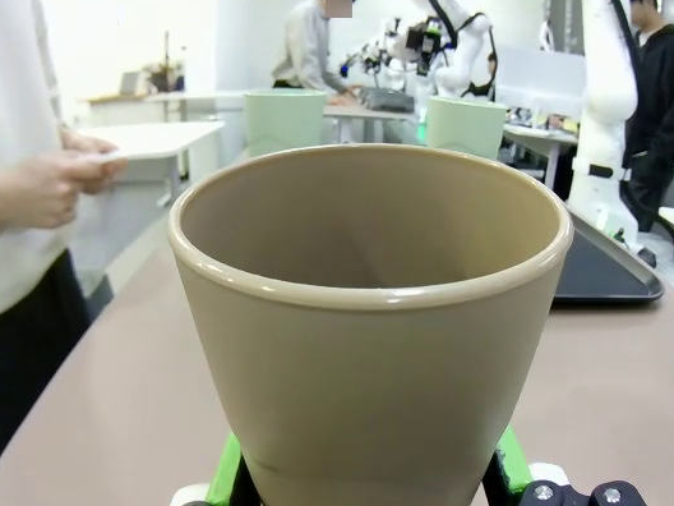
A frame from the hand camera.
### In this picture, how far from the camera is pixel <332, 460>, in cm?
8 centimeters

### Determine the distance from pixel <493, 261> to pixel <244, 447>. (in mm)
74 millimeters

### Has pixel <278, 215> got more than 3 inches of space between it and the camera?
Yep

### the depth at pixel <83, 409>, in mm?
247 millimeters

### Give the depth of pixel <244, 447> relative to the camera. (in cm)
9 centimeters

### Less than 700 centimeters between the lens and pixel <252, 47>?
Yep

